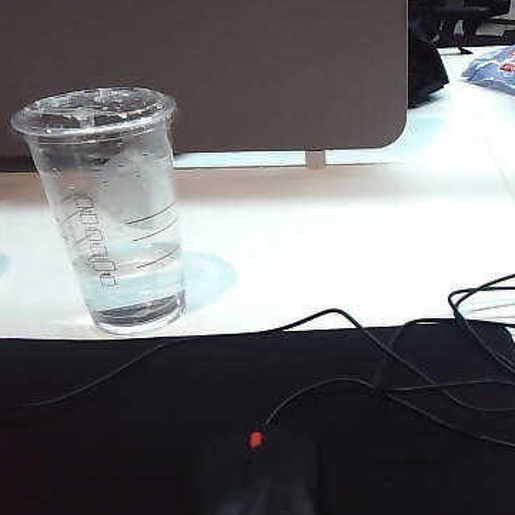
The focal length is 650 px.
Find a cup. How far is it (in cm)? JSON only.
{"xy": [97, 141], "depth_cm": 36.4}
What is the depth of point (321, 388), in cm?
36.8
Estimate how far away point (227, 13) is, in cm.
62.8
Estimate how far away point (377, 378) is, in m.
0.373
